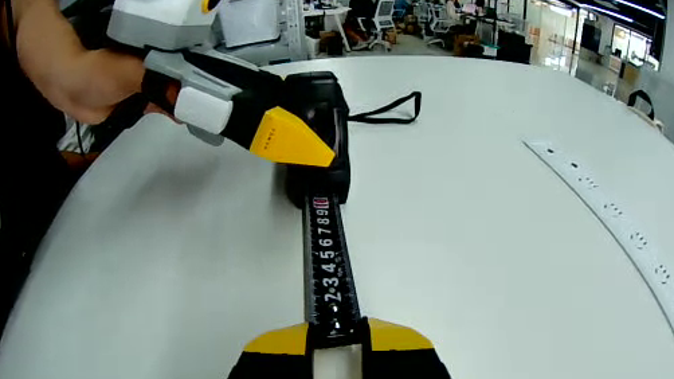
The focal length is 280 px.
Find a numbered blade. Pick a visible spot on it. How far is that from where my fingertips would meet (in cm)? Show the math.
Where the fingertips would meet: at (348, 317), depth ≈ 12.5 cm
Numbered blade: at (330, 296), depth ≈ 12.6 cm
Ahead = object depth − fingertip depth = 12.6 − 12.5 = 0.1 cm
Right of the fingertips ≈ -0.8 cm
Down from the fingertips ≈ -1.1 cm
Total distance = √(ahead² + right² + down²) = √(0.1² + (-0.8)² + (-1.1)²) = 1.4 cm
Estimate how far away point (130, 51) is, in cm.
13.2
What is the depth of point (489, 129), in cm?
29.5
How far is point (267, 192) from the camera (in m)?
0.22
